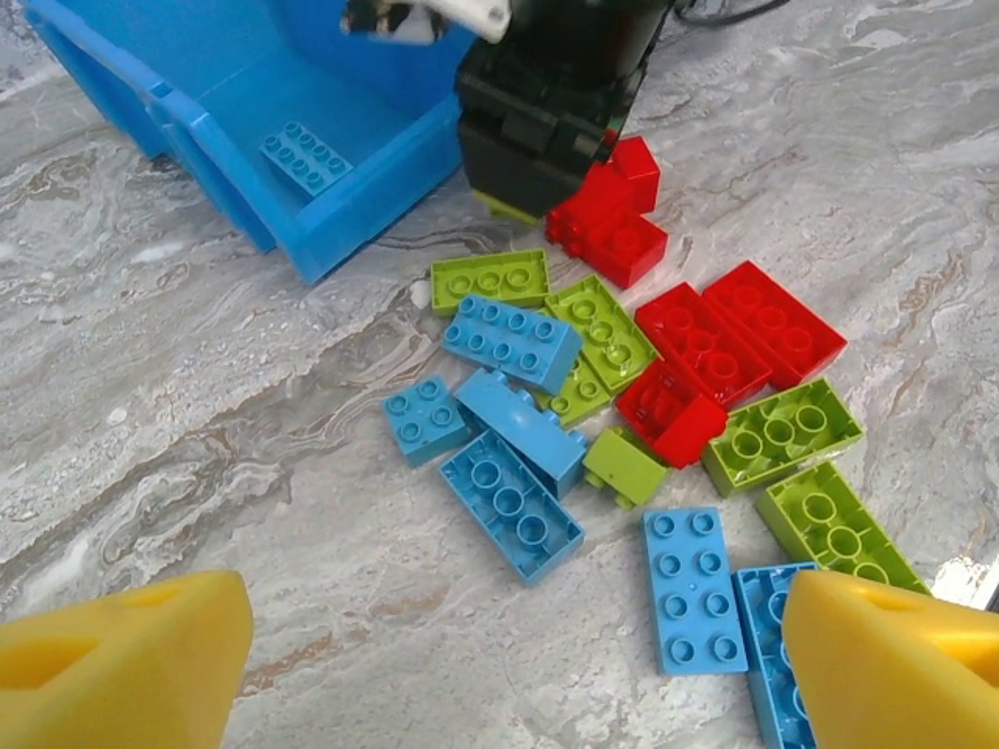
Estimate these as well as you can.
Input: Moving the green brick near (803, 422) away from the photo's centre by pulling: which side is the puller on, right or left?
Output: right
Input: For a viewer looking at a mirror reflection of this photo, which item sits on the right-hand side, the small light blue brick near (533, 347) or the green brick near (803, 422)?
Output: the small light blue brick
